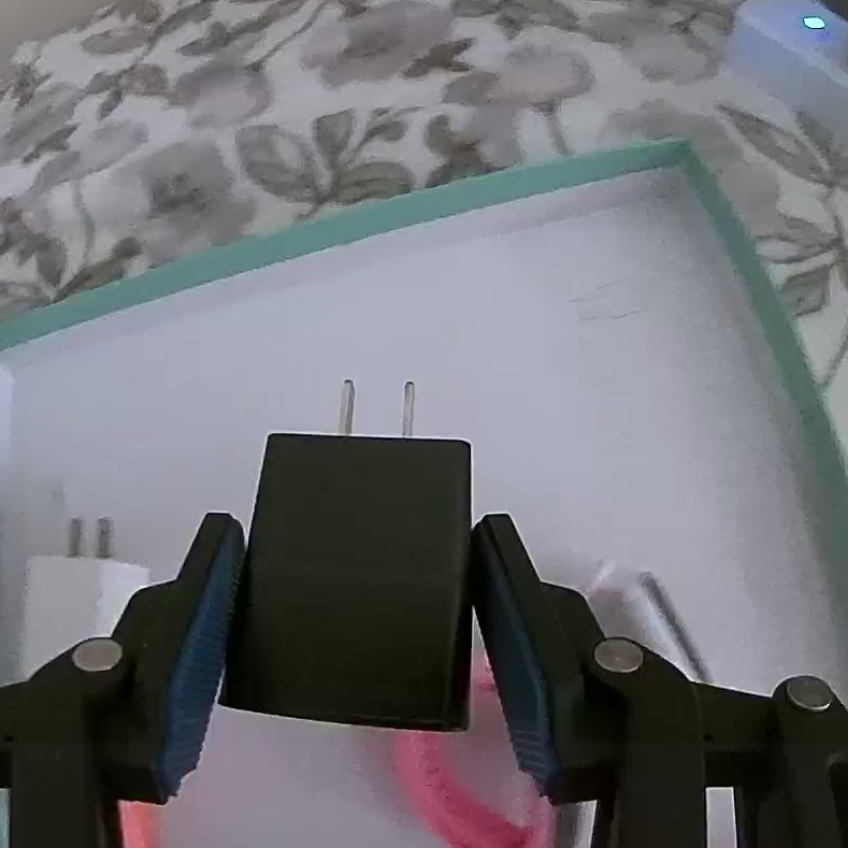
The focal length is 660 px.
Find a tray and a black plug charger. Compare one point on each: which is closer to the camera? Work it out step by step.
Tray: pixel (585, 319), depth ≈ 21.4 cm
Black plug charger: pixel (351, 601), depth ≈ 10.3 cm
Comparison: 10.3 < 21.4
Answer: black plug charger
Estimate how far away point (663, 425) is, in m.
0.193
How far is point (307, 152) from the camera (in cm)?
26.9
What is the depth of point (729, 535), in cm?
17.3
